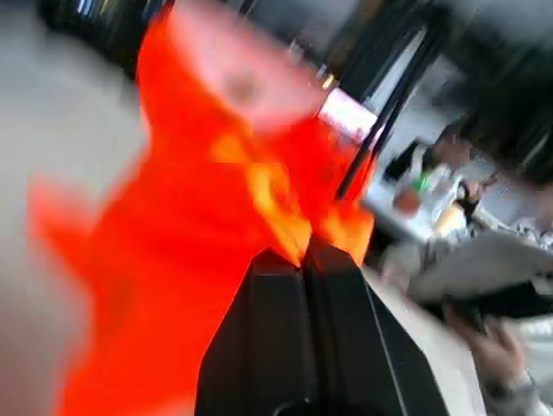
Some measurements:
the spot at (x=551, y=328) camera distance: 86.2 centimetres.
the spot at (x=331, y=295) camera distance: 7.0 centimetres.
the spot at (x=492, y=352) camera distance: 86.4 centimetres.
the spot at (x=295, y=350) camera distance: 6.3 centimetres.
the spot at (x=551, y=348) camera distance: 85.6 centimetres.
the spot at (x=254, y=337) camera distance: 6.4 centimetres.
